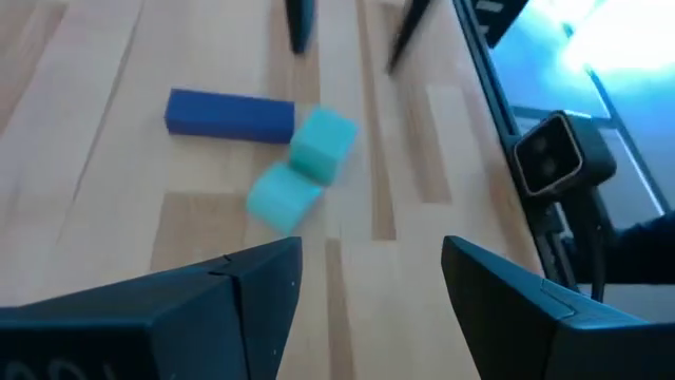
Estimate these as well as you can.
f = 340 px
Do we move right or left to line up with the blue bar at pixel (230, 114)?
Left
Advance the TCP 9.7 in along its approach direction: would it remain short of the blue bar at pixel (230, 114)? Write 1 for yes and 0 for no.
0
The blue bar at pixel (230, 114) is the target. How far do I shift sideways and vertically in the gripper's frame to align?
Left 3.1 in; up 1.1 in
